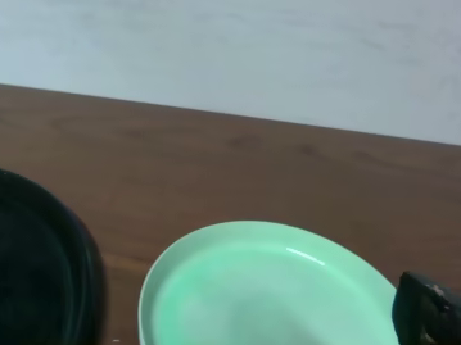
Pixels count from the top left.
Input: Compared with the jaws, is the plate at <265, 308> on the left or the right?
Output: Right
Input: I need the approach-axis distance from the fingertips to the plate at <265, 308>.
Output: 15.7 centimeters
